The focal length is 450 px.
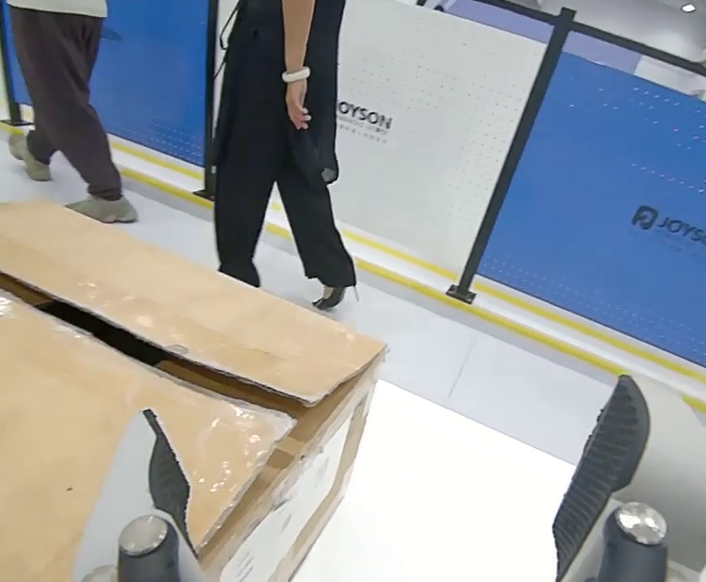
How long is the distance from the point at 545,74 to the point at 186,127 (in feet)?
6.068

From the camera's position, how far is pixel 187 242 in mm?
2149

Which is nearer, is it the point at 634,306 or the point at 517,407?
the point at 517,407

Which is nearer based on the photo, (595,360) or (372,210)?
(595,360)

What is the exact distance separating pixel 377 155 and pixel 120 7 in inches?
59.40

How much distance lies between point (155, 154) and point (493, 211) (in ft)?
6.397

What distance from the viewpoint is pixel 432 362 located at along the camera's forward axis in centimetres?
163.6

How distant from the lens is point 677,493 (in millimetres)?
65

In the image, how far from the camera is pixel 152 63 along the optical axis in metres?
2.591

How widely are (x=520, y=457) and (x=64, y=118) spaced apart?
204.4 cm

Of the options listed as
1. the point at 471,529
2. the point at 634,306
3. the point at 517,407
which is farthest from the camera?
the point at 634,306

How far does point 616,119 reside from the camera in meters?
1.732

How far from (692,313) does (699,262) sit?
23.2 centimetres

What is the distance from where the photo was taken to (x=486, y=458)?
0.465 m

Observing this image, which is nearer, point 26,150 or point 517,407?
point 517,407

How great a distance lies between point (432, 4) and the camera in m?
1.999

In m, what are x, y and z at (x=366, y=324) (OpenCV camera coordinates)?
(0.057, 0.144, 1.795)

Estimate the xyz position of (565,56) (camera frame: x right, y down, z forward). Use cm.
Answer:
(81.3, -89.9, 176.1)

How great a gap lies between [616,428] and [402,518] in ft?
1.132

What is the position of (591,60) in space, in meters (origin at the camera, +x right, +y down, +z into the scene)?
(0.905, -0.875, 1.727)

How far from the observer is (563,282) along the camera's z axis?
6.641 ft

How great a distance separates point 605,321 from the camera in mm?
1990

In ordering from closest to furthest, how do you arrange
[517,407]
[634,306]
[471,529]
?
[471,529] → [517,407] → [634,306]
